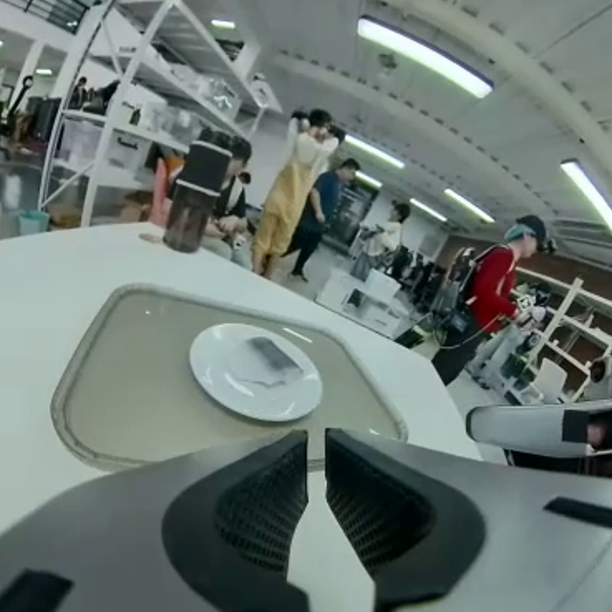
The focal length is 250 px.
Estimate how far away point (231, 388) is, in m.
0.24
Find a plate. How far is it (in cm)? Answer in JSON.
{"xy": [257, 380], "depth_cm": 25.9}
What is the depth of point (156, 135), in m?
1.45
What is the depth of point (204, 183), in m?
0.45
